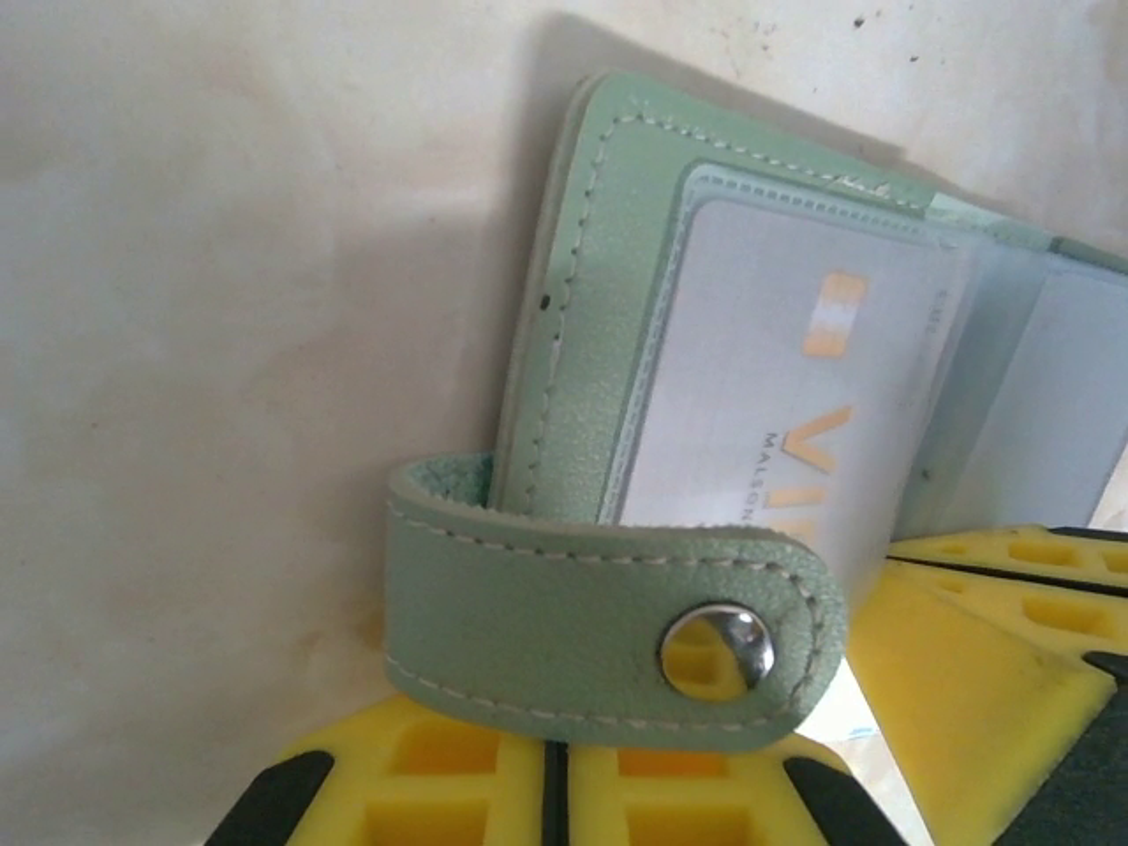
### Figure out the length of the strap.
approximately 41 mm

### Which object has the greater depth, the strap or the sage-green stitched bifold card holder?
the sage-green stitched bifold card holder

